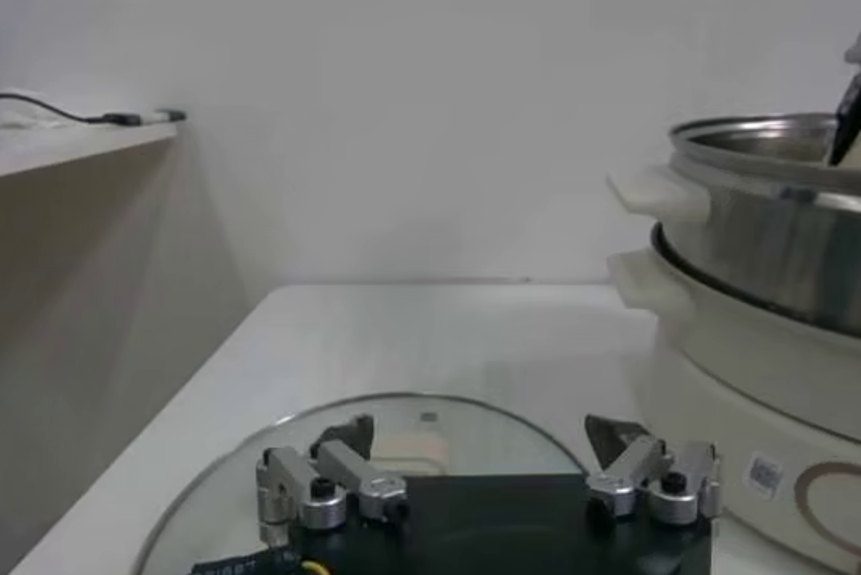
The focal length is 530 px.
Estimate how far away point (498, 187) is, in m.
0.638
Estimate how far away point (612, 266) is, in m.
0.377
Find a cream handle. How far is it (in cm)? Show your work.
Location: (662, 197)
Edge pixels: (613, 194), (708, 194)
Apparent span = 708 - 613 = 95 px
Actual span: about 5.2 cm
Distance from the camera = focal length * actual span / apparent span = 530 * 5.2 / 95 = 29.0 cm
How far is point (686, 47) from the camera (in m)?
0.563
